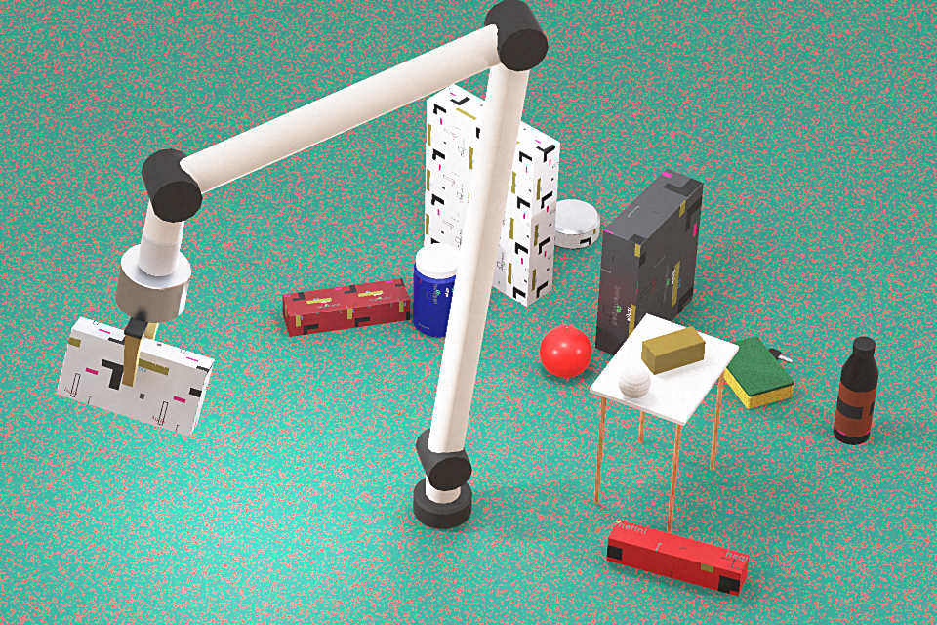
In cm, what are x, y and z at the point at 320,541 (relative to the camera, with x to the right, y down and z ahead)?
(-19.6, 30.3, 385.4)

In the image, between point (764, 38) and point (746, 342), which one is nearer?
point (746, 342)

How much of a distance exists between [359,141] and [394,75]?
113.7 centimetres

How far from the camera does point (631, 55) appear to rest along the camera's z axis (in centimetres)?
474.9

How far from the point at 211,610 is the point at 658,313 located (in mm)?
827

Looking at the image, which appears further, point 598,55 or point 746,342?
point 598,55

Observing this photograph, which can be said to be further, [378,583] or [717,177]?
[717,177]

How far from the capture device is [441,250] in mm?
4141

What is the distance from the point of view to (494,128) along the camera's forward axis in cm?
349.9

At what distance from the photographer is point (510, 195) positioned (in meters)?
4.146

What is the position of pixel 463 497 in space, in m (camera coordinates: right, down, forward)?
(-0.007, 0.246, 3.876)

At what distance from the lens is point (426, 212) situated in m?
4.304

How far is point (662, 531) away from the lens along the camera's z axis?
382.4cm

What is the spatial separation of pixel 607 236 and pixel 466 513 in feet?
1.481

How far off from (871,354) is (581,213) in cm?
60.0

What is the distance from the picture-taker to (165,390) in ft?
11.775

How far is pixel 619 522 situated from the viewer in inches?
150.98
